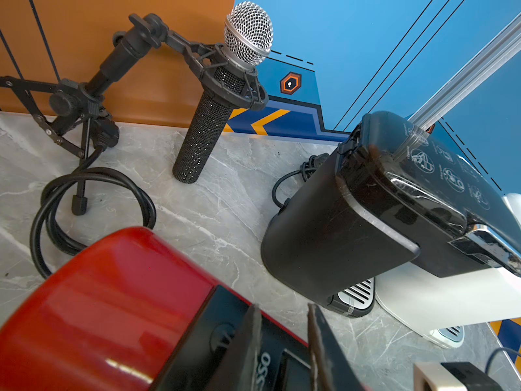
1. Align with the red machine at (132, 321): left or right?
I'm going with left.
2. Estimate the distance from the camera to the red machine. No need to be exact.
About 90 mm.
